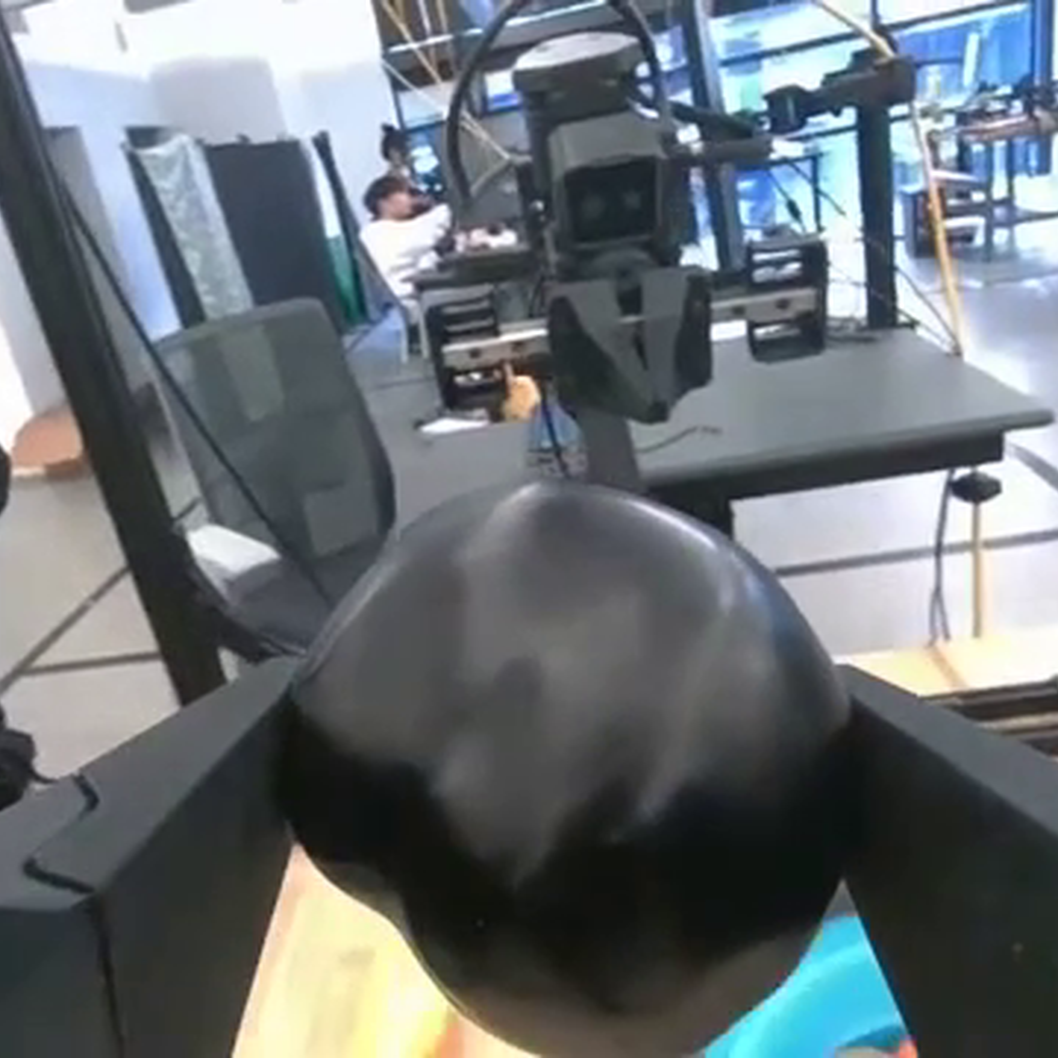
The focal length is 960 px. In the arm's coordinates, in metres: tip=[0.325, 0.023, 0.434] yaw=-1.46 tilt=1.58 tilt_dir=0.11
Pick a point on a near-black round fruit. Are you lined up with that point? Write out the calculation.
Near-black round fruit: pixel (565, 733)
Spot straight below the gripper: (576, 697)
Offset right in the picture ≈ -0.002 m
Offset up in the picture ≈ -0.028 m
Picture right, in the arm's axes = (cos(yaw), sin(yaw)) = (cos(-1.46), sin(-1.46)) = (0.111, -0.994)
Picture up, in the arm's axes = (-sin(yaw), cos(yaw)) = (0.994, 0.111)
Move = offset right × picture right + offset up × picture up = -0.002 × (0.111, -0.994) + (-0.028) × (0.994, 0.111) = (-0.028, -0.001) m
New position = tip + move = (0.325, 0.023) + (-0.028, -0.001) = (0.297, 0.022) m
Distance to move = √((-0.028)² + (-0.001)²) = 0.028 m
Lined up (within 0.02 m)? 0.028 ≥ 0.02, so no
